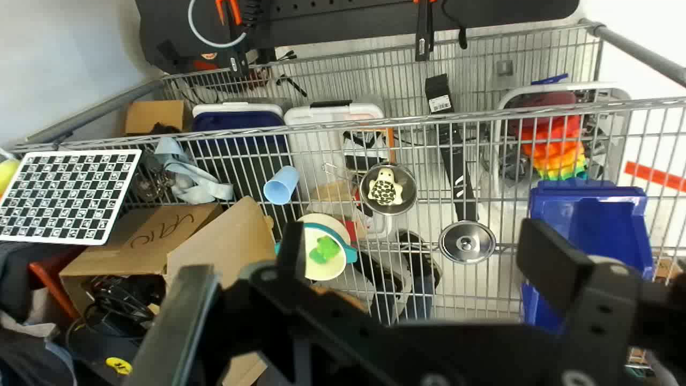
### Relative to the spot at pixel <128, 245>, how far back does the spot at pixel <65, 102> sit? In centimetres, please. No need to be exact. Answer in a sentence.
How much farther the spot at pixel <65, 102> is than the spot at pixel <128, 245> from the camera: 38 centimeters.

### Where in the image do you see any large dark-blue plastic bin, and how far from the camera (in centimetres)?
<590, 188>, 56 centimeters

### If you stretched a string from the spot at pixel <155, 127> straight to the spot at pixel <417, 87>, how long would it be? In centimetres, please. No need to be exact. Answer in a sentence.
Measured in 3D, the distance from the spot at pixel <155, 127> to the spot at pixel <417, 87> is 82 centimeters.

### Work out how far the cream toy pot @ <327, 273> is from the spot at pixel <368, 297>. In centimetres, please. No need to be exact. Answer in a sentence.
Between the cream toy pot @ <327, 273> and the spot at pixel <368, 297>, the distance is 79 centimeters.

